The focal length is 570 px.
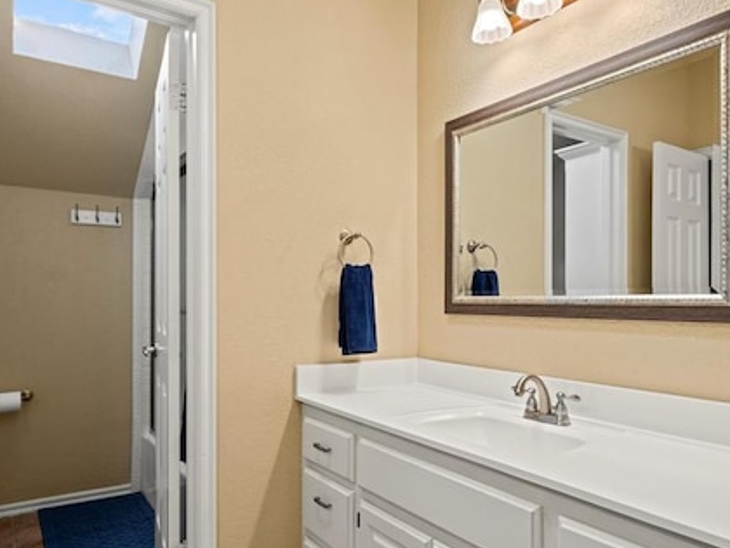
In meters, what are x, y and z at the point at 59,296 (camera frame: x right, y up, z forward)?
(-1.65, -0.13, 3.14)

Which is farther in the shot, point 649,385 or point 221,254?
point 221,254

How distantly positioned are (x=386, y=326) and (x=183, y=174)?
955 millimetres

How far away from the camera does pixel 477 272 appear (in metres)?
2.11

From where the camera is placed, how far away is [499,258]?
203cm

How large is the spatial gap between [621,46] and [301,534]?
6.21ft

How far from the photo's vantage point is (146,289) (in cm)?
335

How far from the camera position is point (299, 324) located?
2.08 metres

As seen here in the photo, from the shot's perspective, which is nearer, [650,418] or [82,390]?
[650,418]

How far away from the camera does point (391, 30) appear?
2.36m

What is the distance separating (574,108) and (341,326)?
1.06m

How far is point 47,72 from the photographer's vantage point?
256 cm

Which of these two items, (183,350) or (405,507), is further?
(183,350)

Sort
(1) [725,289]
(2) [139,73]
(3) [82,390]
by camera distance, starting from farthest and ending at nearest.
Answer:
1. (3) [82,390]
2. (2) [139,73]
3. (1) [725,289]

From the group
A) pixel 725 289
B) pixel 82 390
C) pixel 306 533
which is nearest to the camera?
pixel 725 289

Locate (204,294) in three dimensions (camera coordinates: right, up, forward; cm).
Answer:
(-52, -7, 187)

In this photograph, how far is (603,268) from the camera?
169 cm

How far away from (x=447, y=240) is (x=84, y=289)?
6.96 ft

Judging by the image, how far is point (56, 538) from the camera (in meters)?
2.65

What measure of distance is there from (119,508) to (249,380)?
1.64m

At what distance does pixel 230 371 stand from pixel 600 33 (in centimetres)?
156

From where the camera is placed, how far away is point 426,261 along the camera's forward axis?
7.70ft

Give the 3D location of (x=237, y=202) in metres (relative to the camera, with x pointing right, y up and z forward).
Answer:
(-0.43, 0.24, 1.96)
